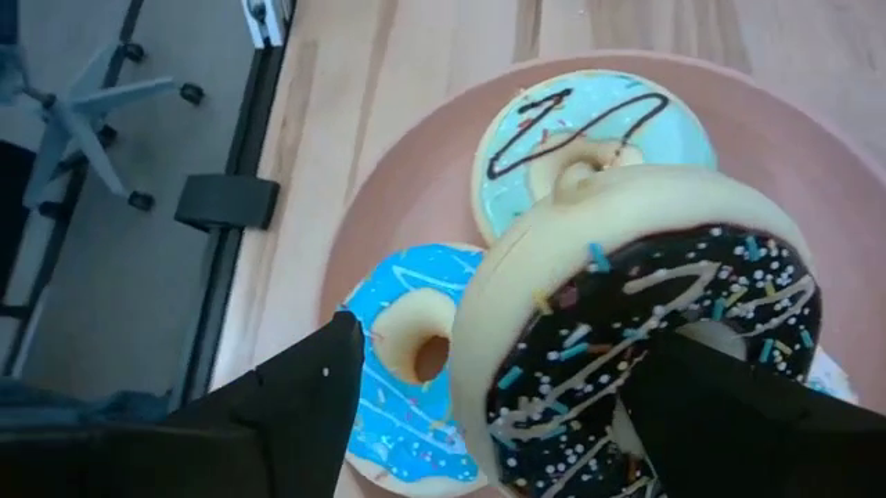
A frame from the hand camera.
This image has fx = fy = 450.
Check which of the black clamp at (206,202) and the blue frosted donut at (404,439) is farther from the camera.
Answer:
black clamp
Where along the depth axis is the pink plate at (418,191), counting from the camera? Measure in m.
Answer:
0.16
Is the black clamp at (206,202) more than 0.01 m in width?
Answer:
yes
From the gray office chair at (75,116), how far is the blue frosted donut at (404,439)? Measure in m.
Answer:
1.52
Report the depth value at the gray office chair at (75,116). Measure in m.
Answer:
1.20
